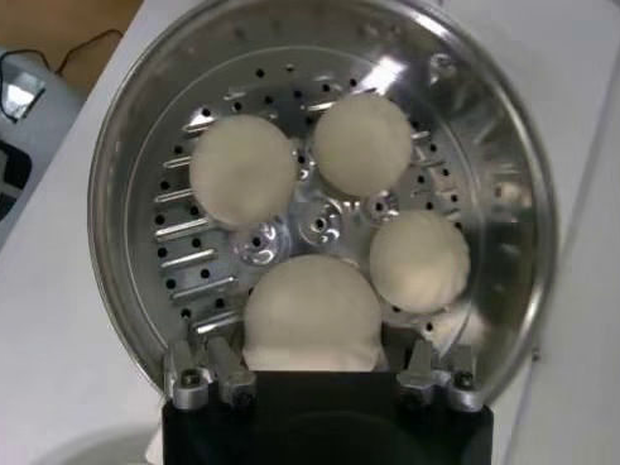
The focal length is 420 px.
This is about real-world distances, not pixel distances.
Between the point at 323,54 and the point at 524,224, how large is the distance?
20.1 centimetres

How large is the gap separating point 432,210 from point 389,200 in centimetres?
3.7

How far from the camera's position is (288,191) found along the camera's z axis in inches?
11.49

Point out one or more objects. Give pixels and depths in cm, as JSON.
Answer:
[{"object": "others", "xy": [244, 171], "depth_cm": 27.4}]

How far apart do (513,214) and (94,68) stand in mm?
1224

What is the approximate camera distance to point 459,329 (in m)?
0.33

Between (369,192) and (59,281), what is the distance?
1.029 ft

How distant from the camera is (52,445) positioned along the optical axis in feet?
1.25

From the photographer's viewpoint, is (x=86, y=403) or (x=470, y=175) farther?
(x=86, y=403)

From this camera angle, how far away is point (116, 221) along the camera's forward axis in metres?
0.24

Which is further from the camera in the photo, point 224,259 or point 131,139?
point 224,259

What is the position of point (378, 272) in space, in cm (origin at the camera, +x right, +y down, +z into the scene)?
(5.0, 2.9, 31.2)

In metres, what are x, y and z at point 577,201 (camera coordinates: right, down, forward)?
(0.359, -0.042, 0.574)

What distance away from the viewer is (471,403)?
0.15 meters

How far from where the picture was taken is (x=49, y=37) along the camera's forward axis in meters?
1.14

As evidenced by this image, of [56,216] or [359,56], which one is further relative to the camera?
[56,216]

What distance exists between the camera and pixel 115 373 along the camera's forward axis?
40.3cm

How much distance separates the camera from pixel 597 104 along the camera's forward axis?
60.7cm
